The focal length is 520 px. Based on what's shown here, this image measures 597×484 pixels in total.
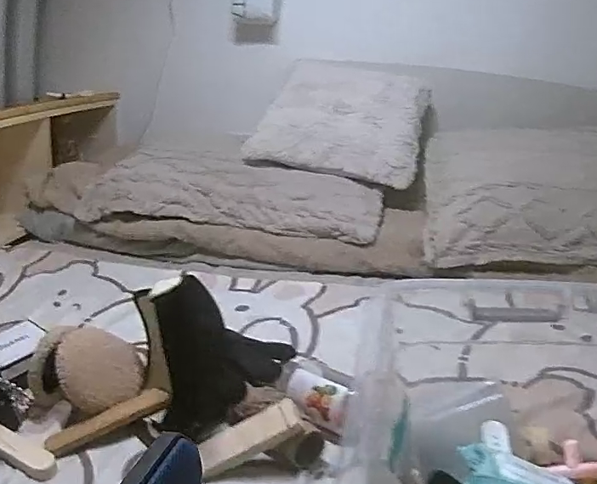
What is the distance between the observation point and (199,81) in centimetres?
144.1

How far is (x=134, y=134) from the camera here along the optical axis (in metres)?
1.532

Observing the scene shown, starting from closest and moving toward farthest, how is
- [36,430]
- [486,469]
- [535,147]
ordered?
[486,469] → [36,430] → [535,147]

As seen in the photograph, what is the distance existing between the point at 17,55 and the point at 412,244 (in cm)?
132.1

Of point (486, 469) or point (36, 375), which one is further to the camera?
point (36, 375)

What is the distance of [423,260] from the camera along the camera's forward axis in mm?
987

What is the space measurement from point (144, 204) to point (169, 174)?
87 mm

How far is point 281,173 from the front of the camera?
1152 mm

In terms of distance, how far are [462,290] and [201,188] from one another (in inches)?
29.61

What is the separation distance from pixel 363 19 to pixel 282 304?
0.826 m

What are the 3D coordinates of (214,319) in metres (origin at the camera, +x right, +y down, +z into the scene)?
(-0.095, 0.084, 0.580)

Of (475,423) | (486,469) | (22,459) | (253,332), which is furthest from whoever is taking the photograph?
(253,332)

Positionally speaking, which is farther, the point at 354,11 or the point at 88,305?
the point at 354,11

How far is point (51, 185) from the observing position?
117.2cm

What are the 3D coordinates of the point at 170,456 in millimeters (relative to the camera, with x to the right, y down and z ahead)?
(-28, 42, 98)

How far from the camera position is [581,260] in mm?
909

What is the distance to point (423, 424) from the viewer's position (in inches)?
15.61

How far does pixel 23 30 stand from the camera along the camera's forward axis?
1.389m

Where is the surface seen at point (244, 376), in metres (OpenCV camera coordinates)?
(-0.065, 0.150, 0.584)

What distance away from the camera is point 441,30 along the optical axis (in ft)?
4.125

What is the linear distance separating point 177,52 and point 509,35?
0.917 meters

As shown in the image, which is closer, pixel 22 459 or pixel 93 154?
pixel 22 459

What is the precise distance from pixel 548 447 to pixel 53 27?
1.757 m
